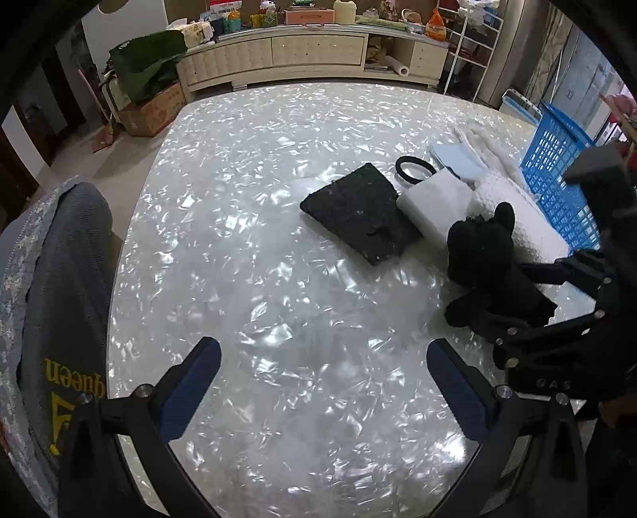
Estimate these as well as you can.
Quick one: pixel (370, 336) nearer the lens than pixel (273, 72)? Answer in JSON.
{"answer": true}

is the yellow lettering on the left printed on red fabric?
no, it's on dark grey fabric

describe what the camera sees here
A gripper reaches over a shiny pearly-patterned table with a black cloth, white items, a black glove-like item and a plastic basket gathered toward the right, with a low cabinet in the background.

Tell me the distance from the camera to the point at (482, 247). Give it in cm. Answer in JSON.
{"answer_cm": 14.8}

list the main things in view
table, black cloth, black tape-like ring, white padding, black glove-like item, blue basket, gripper jaws, grey fabric with yellow lettering, cabinet, cardboard box, wire shelf

What distance is there between the point at (482, 247) and the cardboard box at (155, 111)? Give it in cm. Answer in JSON.
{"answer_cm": 147.2}

Which would the camera see as farther away: pixel (289, 290) or the cardboard box at (155, 111)? Answer in JSON.
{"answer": "cardboard box at (155, 111)"}

